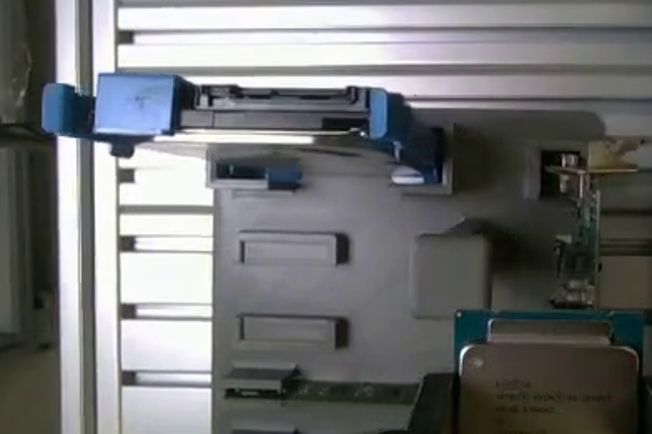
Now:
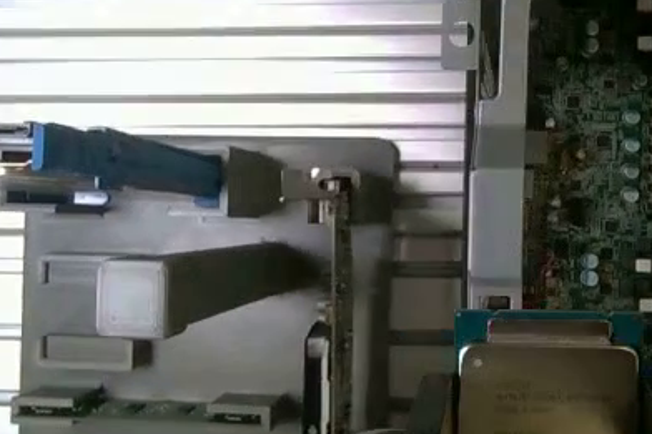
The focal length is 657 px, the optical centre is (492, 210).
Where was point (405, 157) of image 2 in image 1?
[609, 131]
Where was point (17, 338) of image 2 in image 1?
[208, 318]
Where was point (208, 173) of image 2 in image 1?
[431, 147]
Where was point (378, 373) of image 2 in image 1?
hidden
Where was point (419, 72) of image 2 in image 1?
[627, 43]
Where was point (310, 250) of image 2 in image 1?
[517, 227]
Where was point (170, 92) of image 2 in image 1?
[364, 62]
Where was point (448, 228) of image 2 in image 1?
[650, 205]
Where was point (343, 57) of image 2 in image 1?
[548, 26]
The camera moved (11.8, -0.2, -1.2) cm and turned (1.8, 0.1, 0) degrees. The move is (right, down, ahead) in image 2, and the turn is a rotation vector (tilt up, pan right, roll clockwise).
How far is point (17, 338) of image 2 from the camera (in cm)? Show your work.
Same point in image 1: (208, 318)
Lens distortion: too large to triangulate
Estimated depth ≈ 38.9 cm
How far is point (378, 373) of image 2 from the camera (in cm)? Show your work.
Same point in image 1: hidden, so can't triangulate
Estimated depth ≈ 37.8 cm
